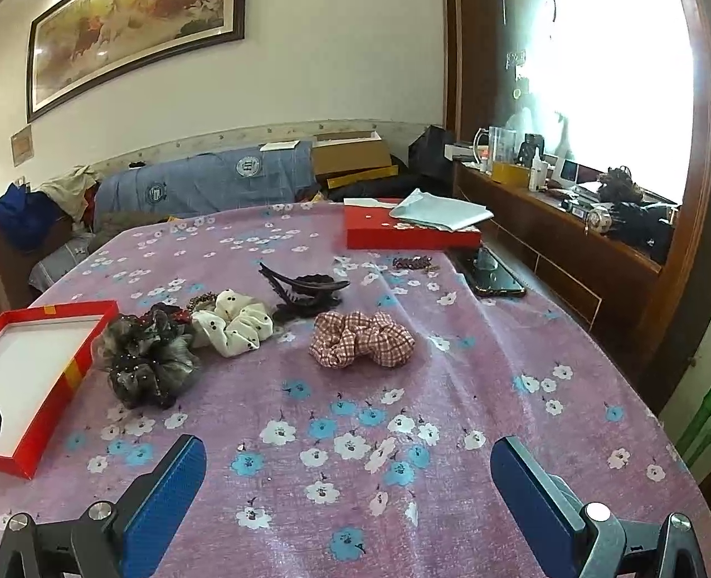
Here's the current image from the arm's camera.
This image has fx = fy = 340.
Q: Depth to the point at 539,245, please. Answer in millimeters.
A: 677
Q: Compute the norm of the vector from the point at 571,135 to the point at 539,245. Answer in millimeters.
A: 425
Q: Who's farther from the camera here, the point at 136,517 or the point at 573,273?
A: point at 573,273
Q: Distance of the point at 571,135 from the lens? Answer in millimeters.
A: 770
